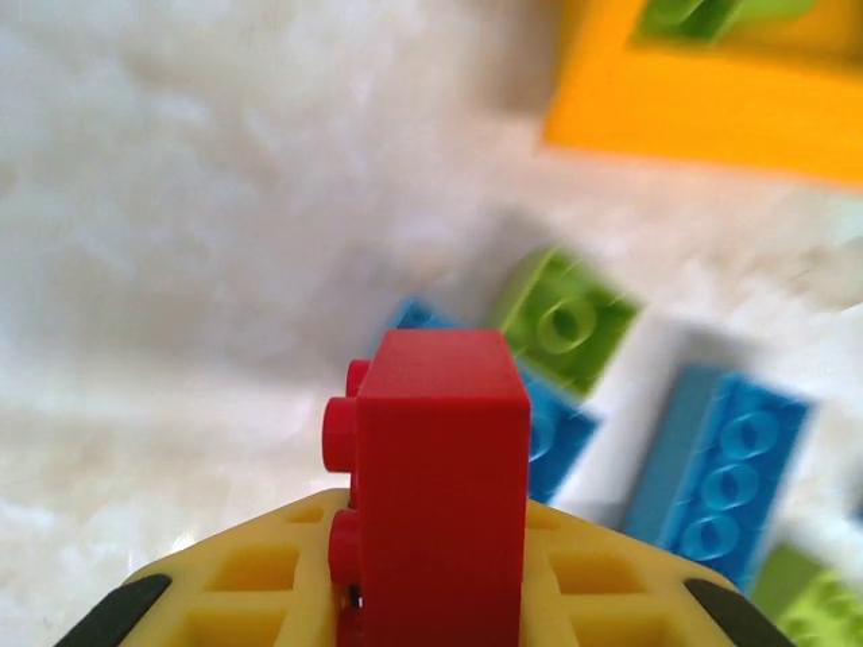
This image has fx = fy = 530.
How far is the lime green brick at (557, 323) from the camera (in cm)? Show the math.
Actual size ≈ 3.0 cm
Endpoints: (532, 366), (590, 271)
Size in pixels = √((590 - 532)² + (366 - 271)²) = 111 px
Distance = focal length × actual size / size in pixels = 530 × 3.0 / 111 = 14.3 cm
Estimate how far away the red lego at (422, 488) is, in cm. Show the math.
Actual size ≈ 2.0 cm
Endpoints: (353, 488), (526, 488)
Size in pixels = 526 - 353 = 173 px
Distance = focal length × actual size / size in pixels = 530 × 2.0 / 173 = 6.1 cm
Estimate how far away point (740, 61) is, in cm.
12.0
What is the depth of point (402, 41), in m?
0.155
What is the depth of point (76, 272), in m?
0.147
